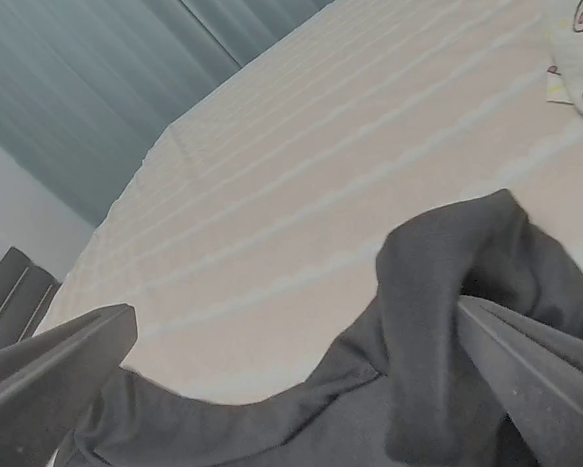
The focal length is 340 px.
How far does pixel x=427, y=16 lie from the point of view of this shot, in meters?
Roughly 0.412 meters from the viewpoint.
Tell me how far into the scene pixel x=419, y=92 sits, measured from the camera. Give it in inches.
It's about 12.9 inches away.
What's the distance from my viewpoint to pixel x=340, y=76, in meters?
Around 0.488 meters.
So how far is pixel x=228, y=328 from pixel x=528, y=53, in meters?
Just about 0.369 meters.
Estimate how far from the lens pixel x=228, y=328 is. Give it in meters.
0.310 meters, roughly.
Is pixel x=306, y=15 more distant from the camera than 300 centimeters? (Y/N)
N.
